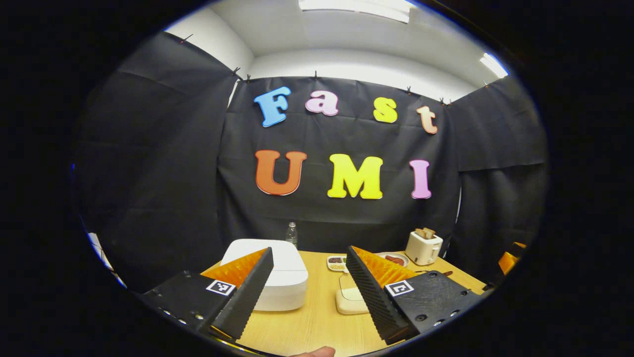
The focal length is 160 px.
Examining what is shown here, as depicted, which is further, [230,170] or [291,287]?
[230,170]

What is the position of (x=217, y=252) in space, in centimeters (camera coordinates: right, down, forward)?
(-63.8, 52.2, 78.1)

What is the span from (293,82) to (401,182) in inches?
42.87

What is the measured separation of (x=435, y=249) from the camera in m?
0.49

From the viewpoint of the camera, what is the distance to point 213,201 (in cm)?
80.7

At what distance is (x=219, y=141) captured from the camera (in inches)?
32.61

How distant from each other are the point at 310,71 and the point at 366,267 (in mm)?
1366

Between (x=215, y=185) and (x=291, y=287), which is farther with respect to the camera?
(x=215, y=185)

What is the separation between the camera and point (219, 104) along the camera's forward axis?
30.38 inches

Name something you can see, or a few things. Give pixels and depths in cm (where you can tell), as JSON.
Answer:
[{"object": "wooden table", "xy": [317, 322]}, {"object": "rice box", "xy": [352, 298], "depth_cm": 35.3}, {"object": "white rice cooker", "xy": [277, 277], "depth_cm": 30.2}]

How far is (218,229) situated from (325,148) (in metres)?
0.88

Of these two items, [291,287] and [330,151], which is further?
[330,151]

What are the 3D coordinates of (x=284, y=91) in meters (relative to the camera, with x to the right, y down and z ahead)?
(-0.221, -0.711, 0.927)

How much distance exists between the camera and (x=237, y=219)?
2.850ft

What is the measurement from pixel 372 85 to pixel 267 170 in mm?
1031

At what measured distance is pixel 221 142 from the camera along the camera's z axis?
2.807 feet

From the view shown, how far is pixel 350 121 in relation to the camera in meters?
0.91

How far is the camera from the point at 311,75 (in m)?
0.96
